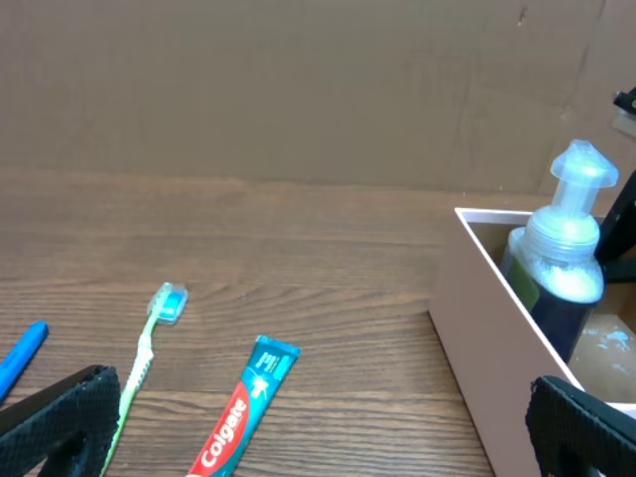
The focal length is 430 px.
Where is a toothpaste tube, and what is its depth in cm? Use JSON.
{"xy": [274, 355], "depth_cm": 31.5}
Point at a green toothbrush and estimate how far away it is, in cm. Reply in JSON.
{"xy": [168, 300], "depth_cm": 35.8}
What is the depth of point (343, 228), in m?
0.508
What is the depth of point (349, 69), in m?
0.539
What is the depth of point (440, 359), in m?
0.336
